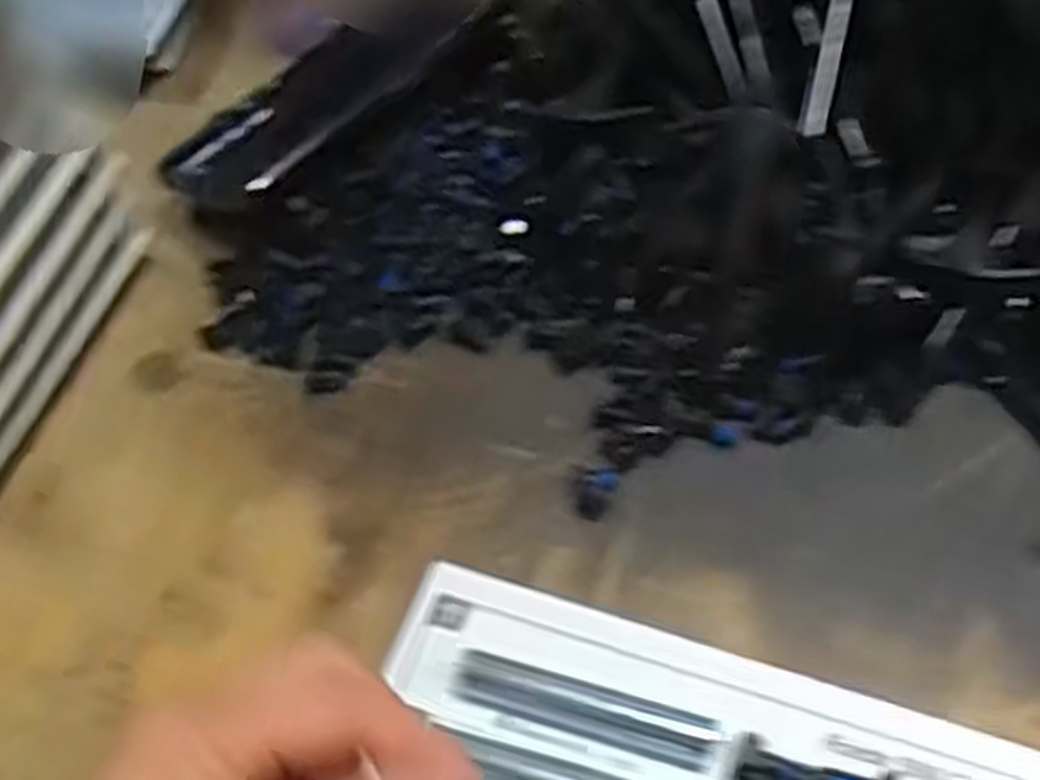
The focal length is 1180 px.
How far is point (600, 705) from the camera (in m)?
0.392
